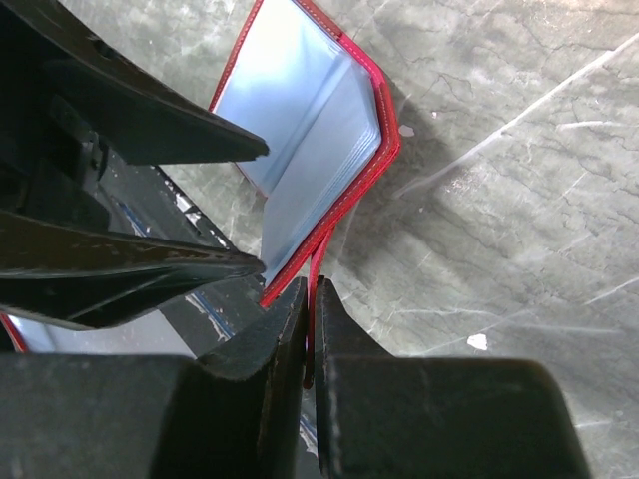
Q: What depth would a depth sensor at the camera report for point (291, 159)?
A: 8.6 inches
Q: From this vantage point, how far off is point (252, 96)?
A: 9.0 inches
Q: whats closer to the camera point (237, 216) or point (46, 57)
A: Point (46, 57)
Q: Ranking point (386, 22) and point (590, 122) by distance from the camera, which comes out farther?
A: Point (386, 22)
